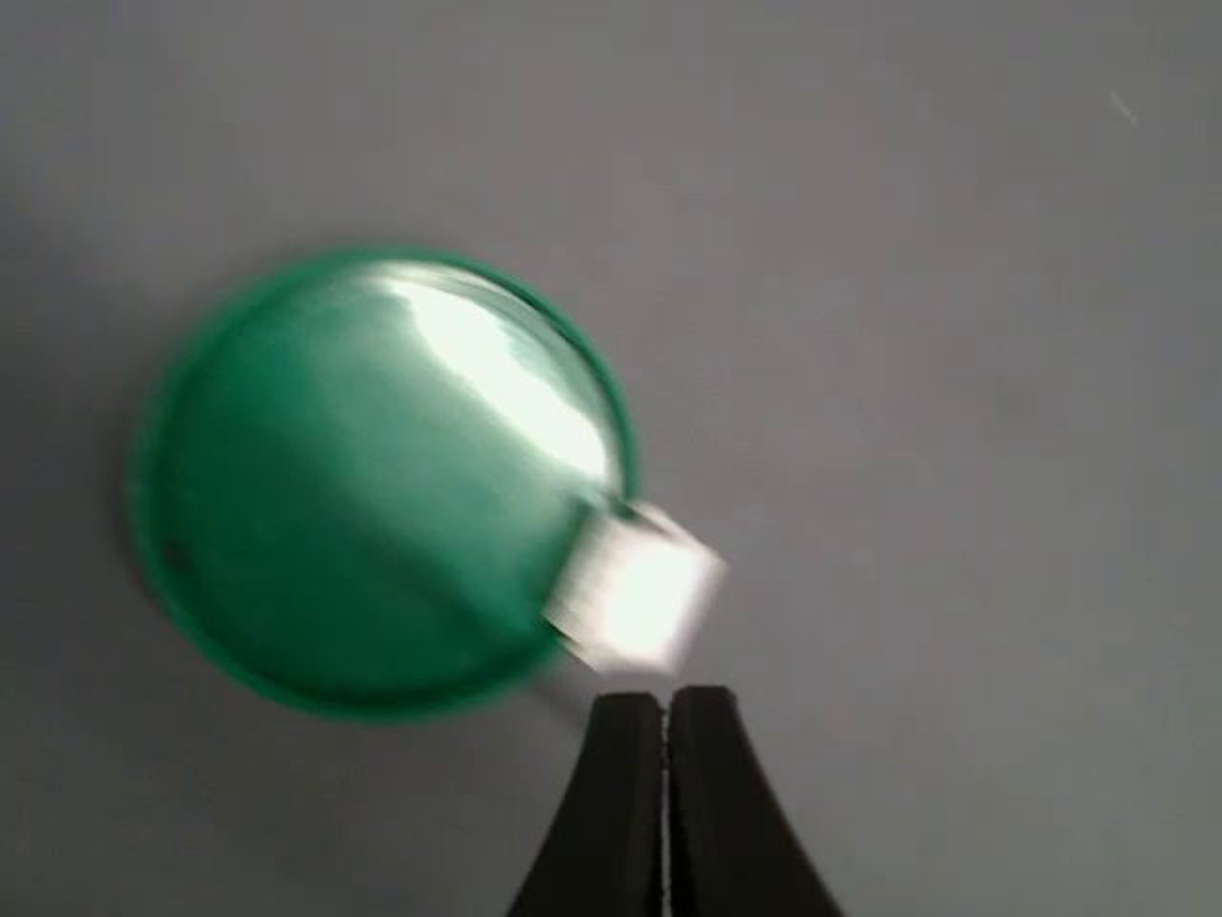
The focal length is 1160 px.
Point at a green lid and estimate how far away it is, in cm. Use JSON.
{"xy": [375, 480], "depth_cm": 21.1}
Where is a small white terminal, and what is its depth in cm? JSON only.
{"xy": [636, 589], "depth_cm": 21.5}
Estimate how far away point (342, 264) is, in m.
0.205
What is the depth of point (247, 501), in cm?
20.8
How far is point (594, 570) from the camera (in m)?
0.216
